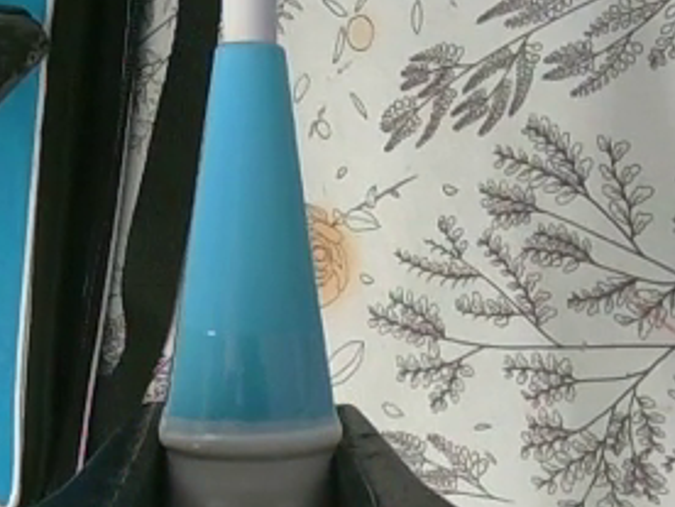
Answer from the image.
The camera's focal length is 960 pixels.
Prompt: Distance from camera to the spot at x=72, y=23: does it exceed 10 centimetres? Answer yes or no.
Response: yes

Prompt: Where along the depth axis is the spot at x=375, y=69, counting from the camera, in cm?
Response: 25.3

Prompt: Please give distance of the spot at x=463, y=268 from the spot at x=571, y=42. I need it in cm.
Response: 6.0

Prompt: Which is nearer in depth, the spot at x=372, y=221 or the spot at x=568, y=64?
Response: spot at x=568, y=64

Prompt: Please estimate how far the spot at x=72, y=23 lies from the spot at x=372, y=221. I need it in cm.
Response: 11.9

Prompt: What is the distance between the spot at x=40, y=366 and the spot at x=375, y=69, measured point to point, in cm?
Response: 16.4

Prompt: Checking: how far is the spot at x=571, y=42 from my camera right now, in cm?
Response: 21.6

